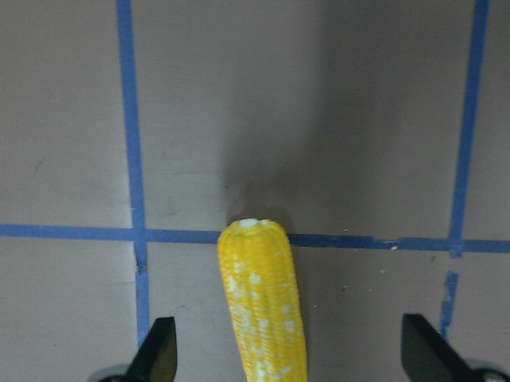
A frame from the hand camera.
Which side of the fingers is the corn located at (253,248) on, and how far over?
0.6in to the left
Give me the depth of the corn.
8.8in
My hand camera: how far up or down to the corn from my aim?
0.6in up
